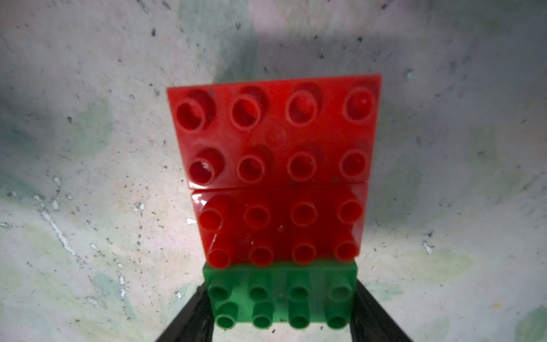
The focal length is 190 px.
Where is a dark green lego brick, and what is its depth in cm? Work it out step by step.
Pixel: (293, 293)
Endpoints: (208, 294), (353, 294)
Size in pixels = 353 − 208 = 145 px
Real size ≈ 5.8 cm
Distance = focal length × real size ÷ size in pixels = 190 × 5.8 ÷ 145 = 7.6 cm
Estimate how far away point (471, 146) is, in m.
0.10
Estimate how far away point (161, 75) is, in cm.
9.1
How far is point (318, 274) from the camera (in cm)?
7.5
